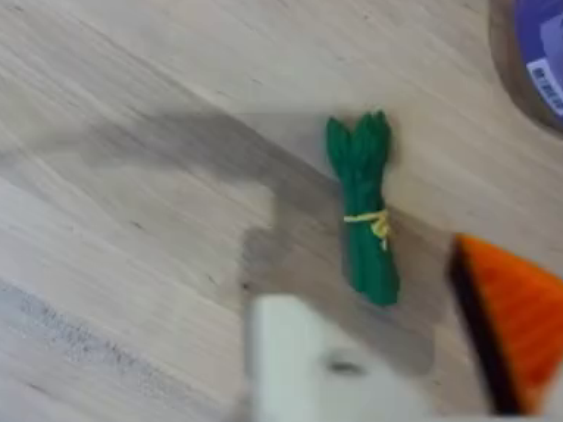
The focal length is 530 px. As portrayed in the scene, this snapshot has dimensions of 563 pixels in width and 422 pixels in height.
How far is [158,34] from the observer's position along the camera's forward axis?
0.949ft

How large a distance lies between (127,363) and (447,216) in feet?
0.646

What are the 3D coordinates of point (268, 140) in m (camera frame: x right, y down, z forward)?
(-0.007, -0.039, 0.295)

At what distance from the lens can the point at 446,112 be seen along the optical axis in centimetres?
30.2

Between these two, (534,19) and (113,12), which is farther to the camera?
(113,12)

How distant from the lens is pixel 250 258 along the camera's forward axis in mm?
296

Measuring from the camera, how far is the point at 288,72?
0.295m

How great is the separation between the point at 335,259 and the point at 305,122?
0.255ft

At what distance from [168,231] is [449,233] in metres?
0.158

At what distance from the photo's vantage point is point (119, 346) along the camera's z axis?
292 mm

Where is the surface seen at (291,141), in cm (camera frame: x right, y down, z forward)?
(0.6, -3.8, 29.6)

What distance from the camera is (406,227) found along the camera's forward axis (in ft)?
0.990

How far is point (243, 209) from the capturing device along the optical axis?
0.967 ft

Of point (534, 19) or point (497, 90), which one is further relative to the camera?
point (497, 90)

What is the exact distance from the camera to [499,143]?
304 mm

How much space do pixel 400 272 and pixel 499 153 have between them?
8.8 cm

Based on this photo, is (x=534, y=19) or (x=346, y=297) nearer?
(x=534, y=19)

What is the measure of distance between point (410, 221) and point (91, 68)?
0.192 m

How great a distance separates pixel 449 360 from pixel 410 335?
0.027 meters

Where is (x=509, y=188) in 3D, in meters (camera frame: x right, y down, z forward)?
(0.130, -0.013, 0.305)

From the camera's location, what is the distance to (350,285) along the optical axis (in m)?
0.300
